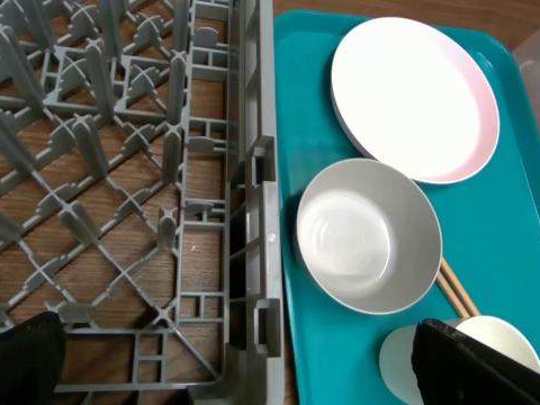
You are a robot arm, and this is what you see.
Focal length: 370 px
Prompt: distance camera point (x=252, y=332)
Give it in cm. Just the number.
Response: 20.9

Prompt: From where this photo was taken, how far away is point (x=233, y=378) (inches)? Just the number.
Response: 9.1

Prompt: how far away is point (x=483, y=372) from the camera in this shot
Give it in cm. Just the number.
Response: 7.2

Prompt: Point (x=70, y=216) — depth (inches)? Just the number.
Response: 7.2

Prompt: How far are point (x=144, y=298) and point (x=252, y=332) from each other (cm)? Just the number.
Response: 9.2

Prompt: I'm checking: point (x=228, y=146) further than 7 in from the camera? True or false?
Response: True

